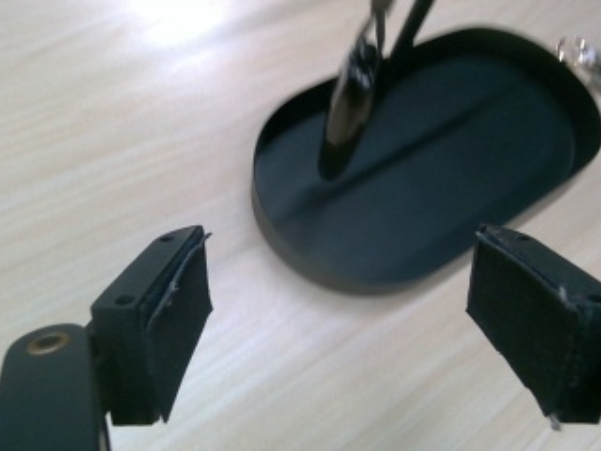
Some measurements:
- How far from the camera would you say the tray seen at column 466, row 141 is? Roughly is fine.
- about 32 cm
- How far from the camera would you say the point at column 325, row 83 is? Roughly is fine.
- about 30 cm
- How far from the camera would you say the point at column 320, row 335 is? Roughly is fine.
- about 24 cm
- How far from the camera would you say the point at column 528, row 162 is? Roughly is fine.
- about 32 cm
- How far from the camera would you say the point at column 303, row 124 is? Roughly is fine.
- about 31 cm
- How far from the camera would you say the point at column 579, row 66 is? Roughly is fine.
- about 39 cm
